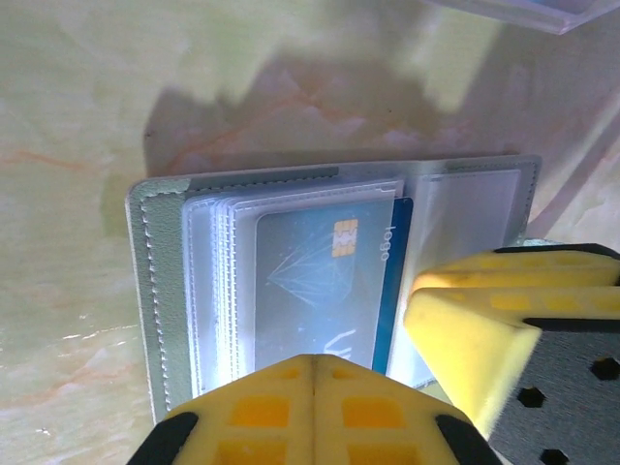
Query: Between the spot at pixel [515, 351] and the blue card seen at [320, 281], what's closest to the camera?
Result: spot at pixel [515, 351]
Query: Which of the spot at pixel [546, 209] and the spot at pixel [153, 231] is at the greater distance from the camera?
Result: spot at pixel [546, 209]
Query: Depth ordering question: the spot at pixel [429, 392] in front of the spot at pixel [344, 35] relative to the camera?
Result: No.
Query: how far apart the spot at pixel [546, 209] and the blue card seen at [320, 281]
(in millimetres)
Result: 139
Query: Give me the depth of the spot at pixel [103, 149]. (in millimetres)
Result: 84
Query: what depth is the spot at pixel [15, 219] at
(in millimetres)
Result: 80
